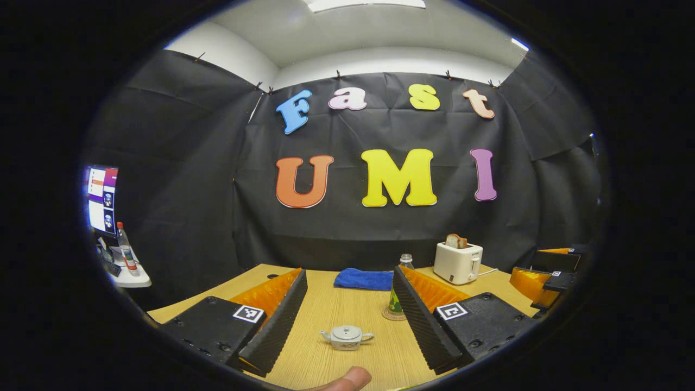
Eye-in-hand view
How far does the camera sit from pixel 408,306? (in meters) About 0.096 m.
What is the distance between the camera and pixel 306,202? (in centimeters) Its depth is about 76.8 cm.
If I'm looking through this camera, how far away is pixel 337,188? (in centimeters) That's 76.1 cm.
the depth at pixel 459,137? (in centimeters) Depth: 68.8 cm.
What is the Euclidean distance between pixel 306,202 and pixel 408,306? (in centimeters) It comes to 71.4 cm.
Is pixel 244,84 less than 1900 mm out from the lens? yep
